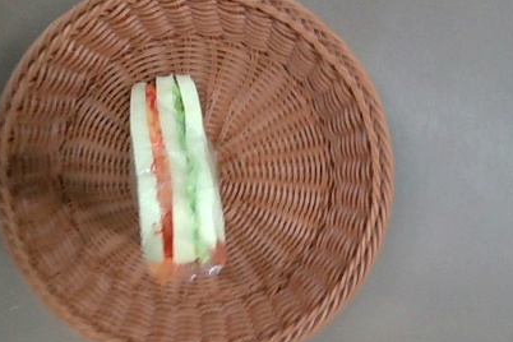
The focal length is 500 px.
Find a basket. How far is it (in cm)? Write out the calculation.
Location: (291, 105)
Opposite edges: (48, 27), (334, 313)
Size in the image = √((334 - 48)² + (313 - 27)²) = 404 px
Real size ≈ 29.1 cm
Distance from the camera = focal length × real size / size in the image = 500 × 29.1 / 404 = 36.0 cm
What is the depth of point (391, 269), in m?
0.435
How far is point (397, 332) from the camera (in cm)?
44.5
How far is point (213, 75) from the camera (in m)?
0.386
